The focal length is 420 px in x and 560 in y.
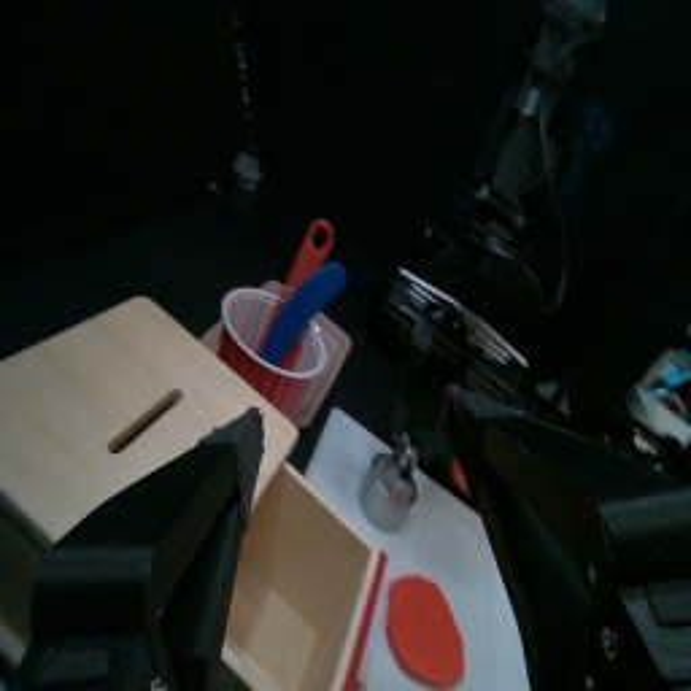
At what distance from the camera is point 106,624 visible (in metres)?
0.058

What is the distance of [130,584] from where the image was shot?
0.058 meters

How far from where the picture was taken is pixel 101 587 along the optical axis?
0.058 meters

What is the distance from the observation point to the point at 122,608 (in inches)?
2.28
